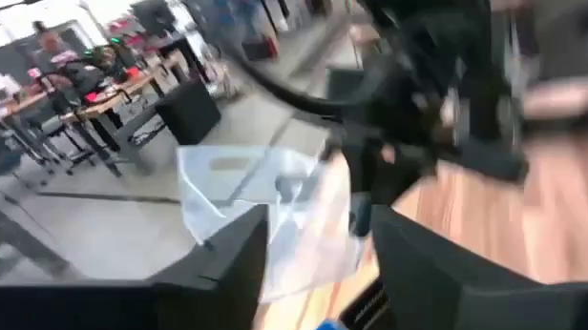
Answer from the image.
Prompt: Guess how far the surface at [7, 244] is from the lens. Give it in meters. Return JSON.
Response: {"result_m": 2.94}

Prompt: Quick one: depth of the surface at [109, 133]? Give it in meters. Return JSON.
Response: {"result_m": 3.52}

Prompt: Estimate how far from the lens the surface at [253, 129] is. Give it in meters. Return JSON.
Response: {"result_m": 3.37}

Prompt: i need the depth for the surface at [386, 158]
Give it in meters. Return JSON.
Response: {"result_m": 0.23}

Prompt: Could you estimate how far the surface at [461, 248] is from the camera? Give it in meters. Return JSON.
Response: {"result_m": 0.07}

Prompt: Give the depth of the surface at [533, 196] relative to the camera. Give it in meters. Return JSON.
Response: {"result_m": 0.51}

